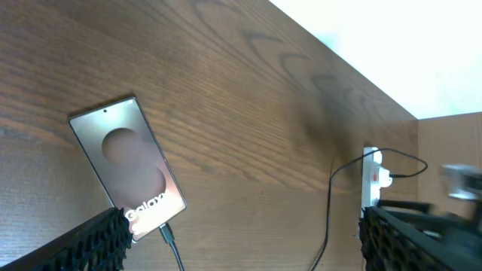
Going 11 centimetres along the direction the fingers point: short of the phone located at (x=111, y=129) still? Yes or no?
Answer: yes
How far do I need to slide sideways to line up with the phone located at (x=111, y=129)? Reply in plain English.
Answer: About 15.4 centimetres to the left.
